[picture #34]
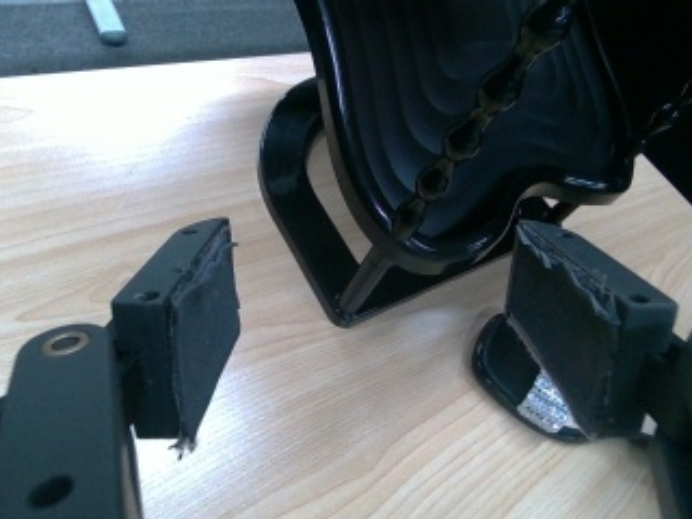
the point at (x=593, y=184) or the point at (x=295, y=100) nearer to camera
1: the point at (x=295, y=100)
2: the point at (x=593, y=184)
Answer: 2
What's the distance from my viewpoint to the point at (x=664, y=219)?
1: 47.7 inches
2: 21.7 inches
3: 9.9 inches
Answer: 2
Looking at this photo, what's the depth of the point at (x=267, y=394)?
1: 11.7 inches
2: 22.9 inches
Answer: 1
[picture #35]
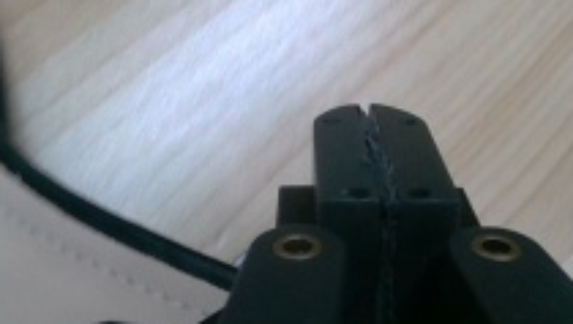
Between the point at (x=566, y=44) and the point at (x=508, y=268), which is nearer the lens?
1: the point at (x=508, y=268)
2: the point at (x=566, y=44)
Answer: 1
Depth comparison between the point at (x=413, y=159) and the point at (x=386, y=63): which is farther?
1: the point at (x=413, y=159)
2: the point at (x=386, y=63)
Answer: 2
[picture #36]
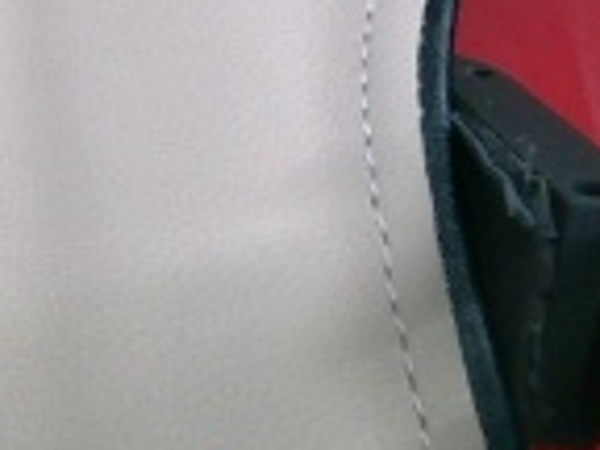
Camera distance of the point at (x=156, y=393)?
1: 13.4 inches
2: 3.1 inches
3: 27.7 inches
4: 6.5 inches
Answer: 2
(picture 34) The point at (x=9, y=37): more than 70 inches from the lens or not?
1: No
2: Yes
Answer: 1
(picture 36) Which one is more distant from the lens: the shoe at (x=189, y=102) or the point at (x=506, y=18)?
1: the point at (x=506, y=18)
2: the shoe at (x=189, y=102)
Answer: 1
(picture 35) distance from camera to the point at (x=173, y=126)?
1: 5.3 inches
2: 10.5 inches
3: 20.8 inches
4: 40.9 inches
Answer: 1
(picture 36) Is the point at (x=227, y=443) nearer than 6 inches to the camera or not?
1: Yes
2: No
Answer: 1
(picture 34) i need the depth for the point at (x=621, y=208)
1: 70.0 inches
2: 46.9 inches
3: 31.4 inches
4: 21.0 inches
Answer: 4
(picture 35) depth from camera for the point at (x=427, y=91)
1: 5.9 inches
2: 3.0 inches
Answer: 1
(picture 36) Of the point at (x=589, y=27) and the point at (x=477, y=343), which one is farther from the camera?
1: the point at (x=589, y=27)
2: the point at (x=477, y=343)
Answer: 1
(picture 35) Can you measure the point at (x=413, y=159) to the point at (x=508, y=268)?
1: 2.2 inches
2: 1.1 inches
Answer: 2
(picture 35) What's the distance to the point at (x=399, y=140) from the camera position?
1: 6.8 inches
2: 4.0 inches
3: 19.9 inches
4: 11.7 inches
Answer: 2
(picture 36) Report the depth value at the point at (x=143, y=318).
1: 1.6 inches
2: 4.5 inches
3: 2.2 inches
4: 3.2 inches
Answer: 4
